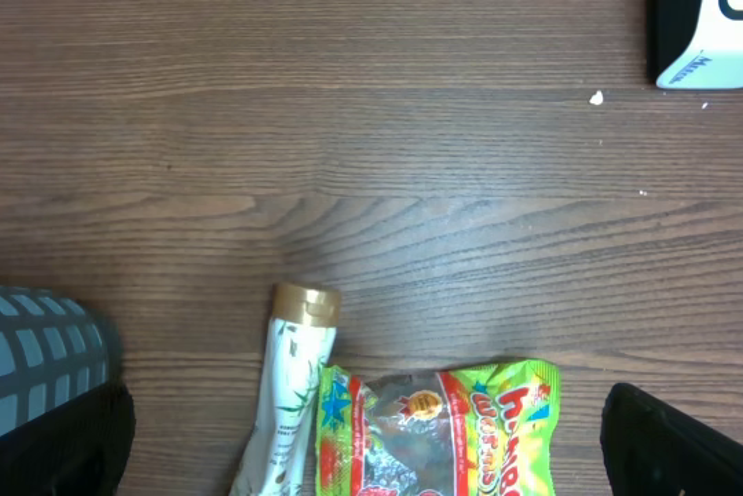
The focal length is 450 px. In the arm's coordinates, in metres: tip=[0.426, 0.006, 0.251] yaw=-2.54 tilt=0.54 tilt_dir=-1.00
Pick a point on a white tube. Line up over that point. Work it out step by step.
White tube: at (307, 305)
Where the gripper would land: (353, 319)
Offset right in the picture ≈ -0.031 m
Offset up in the picture ≈ 0.013 m
Picture right, in the arm's axes = (cos(yaw), sin(yaw)) = (cos(-2.54), sin(-2.54)) = (-0.824, -0.566)
Picture up, in the arm's axes = (-sin(yaw), cos(yaw)) = (0.566, -0.824)
Move = offset right × picture right + offset up × picture up = -0.031 × (-0.824, -0.566) + 0.013 × (0.566, -0.824) = (0.033, 0.007) m
Target = tip + move = (0.426, 0.006) + (0.033, 0.007) = (0.459, 0.013) m
Length of the move = √(0.033² + 0.007²) = 0.034 m
Lined up before the move (within 0.02 m)? 0.034 ≥ 0.02, so no
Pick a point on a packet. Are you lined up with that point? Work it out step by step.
Packet: at (429, 433)
Where the gripper would land: (353, 319)
Offset right in the picture ≈ 0.053 m
Offset up in the picture ≈ -0.074 m
Picture right, in the arm's axes = (cos(yaw), sin(yaw)) = (cos(-2.54), sin(-2.54)) = (-0.824, -0.566)
Picture up, in the arm's axes = (-sin(yaw), cos(yaw)) = (0.566, -0.824)
Move = offset right × picture right + offset up × picture up = 0.053 × (-0.824, -0.566) + (-0.074) × (0.566, -0.824) = (-0.086, 0.031) m
Target = tip + move = (0.426, 0.006) + (-0.086, 0.031) = (0.340, 0.037) m
Length of the move = √((-0.086)² + 0.031²) = 0.091 m
Lined up (within 0.02 m)? 0.091 ≥ 0.02, so no
